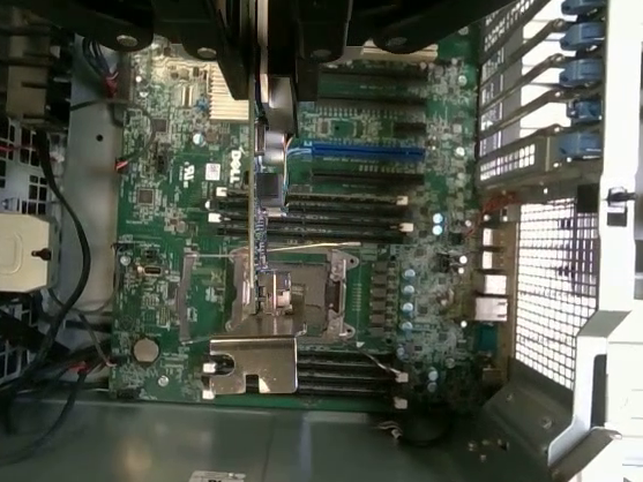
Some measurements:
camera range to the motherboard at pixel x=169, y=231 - 0.36 metres
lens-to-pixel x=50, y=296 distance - 0.36 metres
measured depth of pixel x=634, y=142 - 0.22 metres
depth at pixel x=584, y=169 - 0.25 metres
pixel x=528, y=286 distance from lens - 0.31 metres
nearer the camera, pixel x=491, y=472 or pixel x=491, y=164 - Pixel x=491, y=472
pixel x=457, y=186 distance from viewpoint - 0.37 metres
